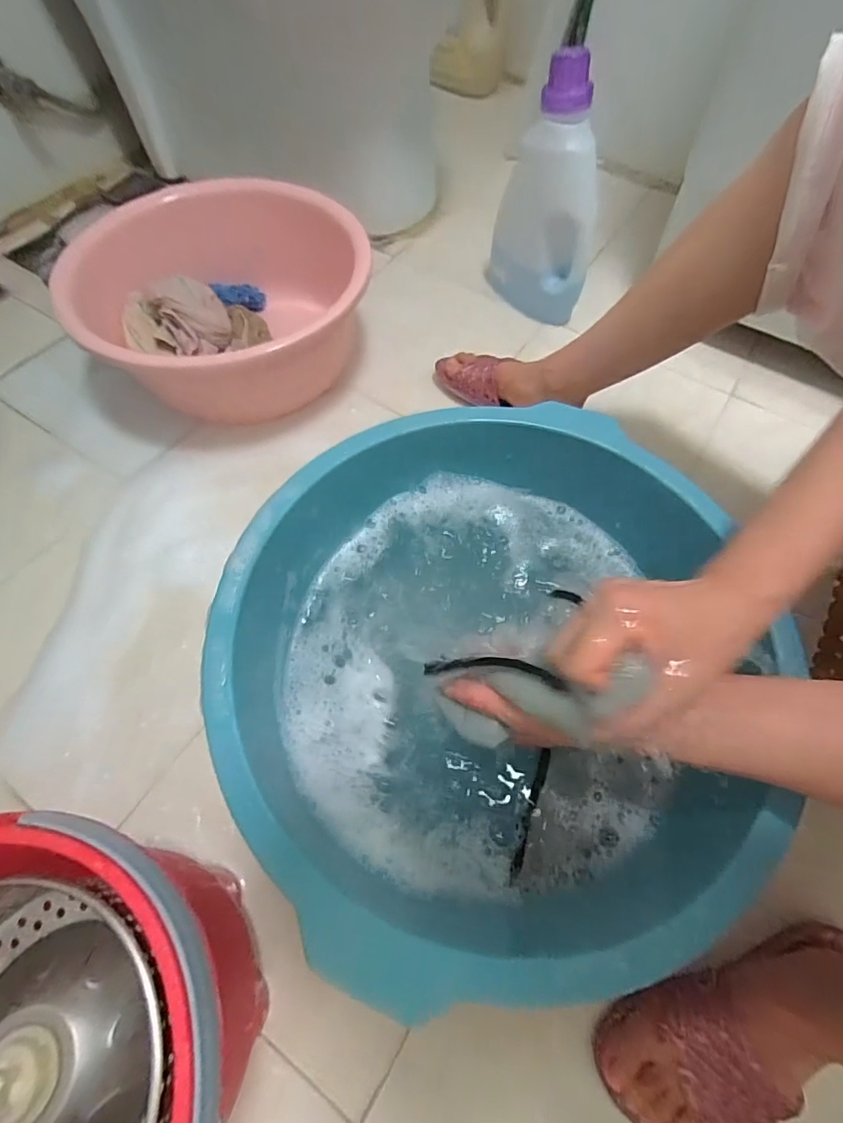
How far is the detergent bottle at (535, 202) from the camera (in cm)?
66.7
